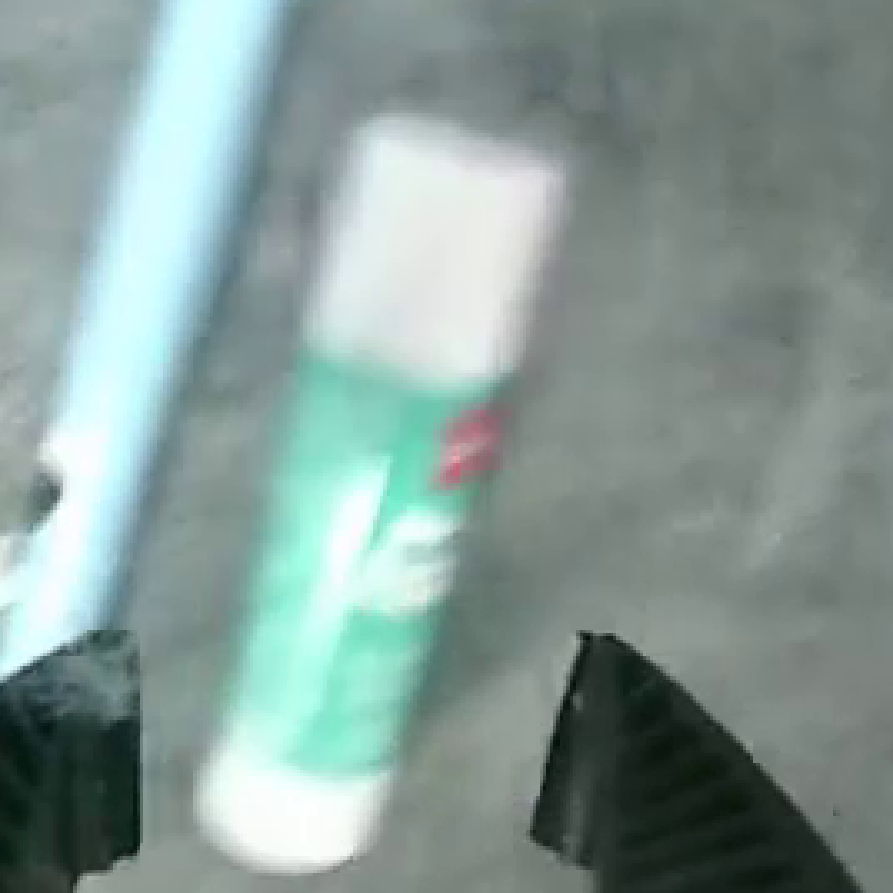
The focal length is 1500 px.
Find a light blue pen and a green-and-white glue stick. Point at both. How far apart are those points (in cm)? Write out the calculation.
Light blue pen: at (164, 198), depth ≈ 15.1 cm
Green-and-white glue stick: at (378, 498), depth ≈ 15.1 cm
Difference in the image plane ≈ 3.7 cm
Depth difference = 15.1 − 15.1 = 0.0 cm
Total distance = √(difference in the image plane² + depth difference²) = √(3.7² + 0.0²) = 3.7 cm
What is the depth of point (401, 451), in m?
0.149
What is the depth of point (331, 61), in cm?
15.1
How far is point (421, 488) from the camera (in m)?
0.151
